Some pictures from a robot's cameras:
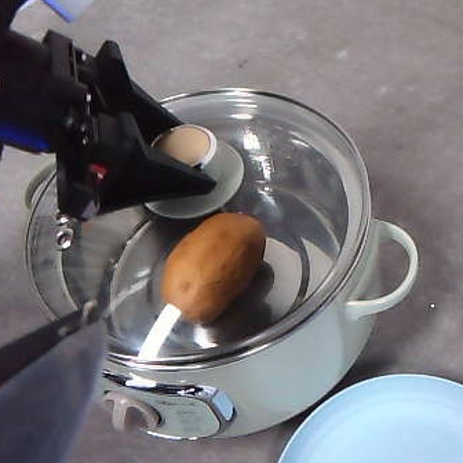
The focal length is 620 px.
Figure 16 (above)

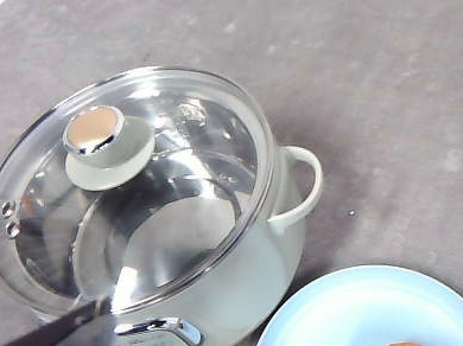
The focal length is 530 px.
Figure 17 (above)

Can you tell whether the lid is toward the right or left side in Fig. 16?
right
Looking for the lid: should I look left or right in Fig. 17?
left
